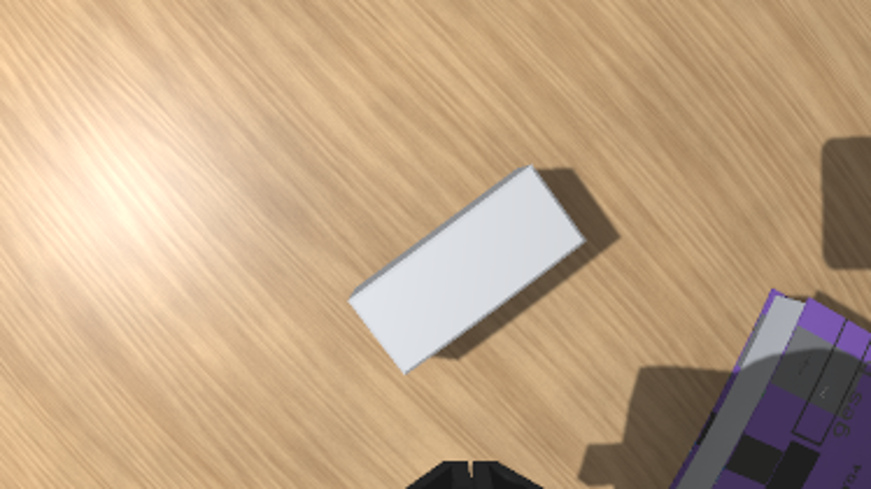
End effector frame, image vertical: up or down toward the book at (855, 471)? down
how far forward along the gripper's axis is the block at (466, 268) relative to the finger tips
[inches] 2.8
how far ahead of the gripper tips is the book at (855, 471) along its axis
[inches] 2.1
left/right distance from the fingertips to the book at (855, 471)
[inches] right: 5.2
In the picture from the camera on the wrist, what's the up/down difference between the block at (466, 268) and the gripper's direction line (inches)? up: 0.4
